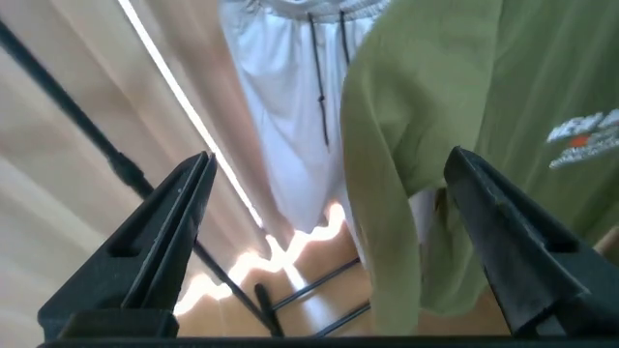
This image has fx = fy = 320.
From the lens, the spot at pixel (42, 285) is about 0.90 m away.
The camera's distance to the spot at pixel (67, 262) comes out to 0.90 m.
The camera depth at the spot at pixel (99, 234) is 0.88 m.
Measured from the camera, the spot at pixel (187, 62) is 0.68 m away.
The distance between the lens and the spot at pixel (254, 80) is 0.56 m.
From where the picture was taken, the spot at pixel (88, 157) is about 0.74 m away.
